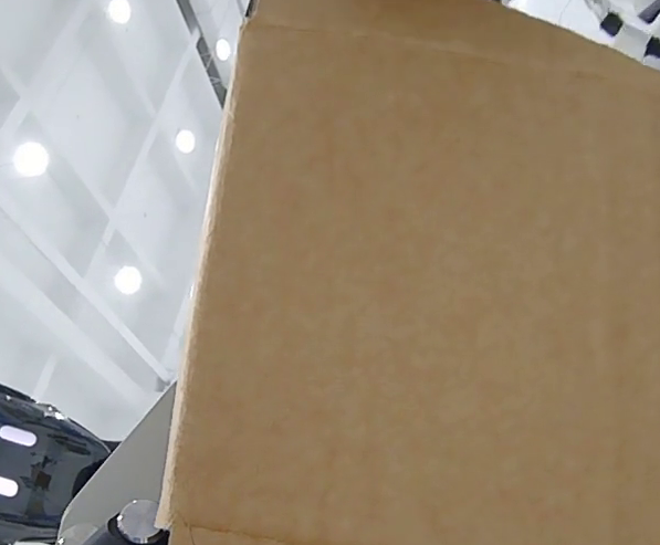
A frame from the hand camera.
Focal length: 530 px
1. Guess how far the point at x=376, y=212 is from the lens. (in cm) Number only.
7.5
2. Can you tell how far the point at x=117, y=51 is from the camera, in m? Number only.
5.606
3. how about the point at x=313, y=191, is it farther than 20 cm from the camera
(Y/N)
N
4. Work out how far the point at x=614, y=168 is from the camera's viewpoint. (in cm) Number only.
8.7
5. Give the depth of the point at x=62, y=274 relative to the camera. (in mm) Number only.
4882
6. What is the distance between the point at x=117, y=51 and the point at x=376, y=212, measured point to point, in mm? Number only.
6424
